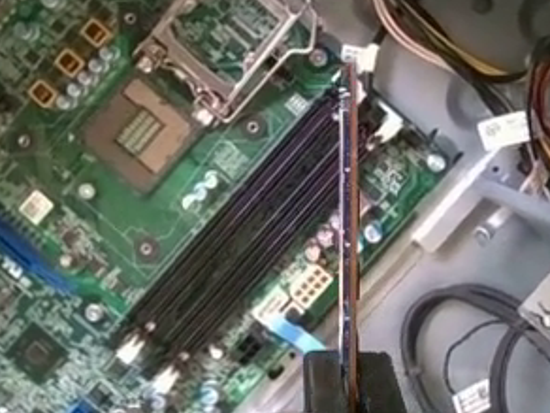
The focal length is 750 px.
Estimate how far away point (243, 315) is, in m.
0.346
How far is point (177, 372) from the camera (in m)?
0.335
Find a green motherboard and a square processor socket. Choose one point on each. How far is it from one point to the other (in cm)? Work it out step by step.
Green motherboard: pixel (14, 89), depth ≈ 34.2 cm
Square processor socket: pixel (138, 132), depth ≈ 34.2 cm
Gap in the image plane ≈ 6.1 cm
Depth gap = 34.2 − 34.2 = 0.0 cm
Total distance = √(gap in the image plane² + depth gap²) = √(6.1² + 0.0²) = 6.1 cm
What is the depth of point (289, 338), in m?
0.328
